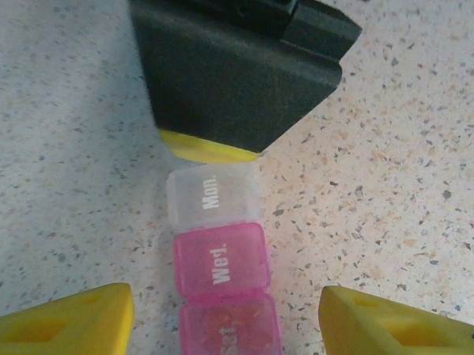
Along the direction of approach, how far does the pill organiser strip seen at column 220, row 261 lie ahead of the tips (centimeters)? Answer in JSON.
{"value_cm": 3.2}
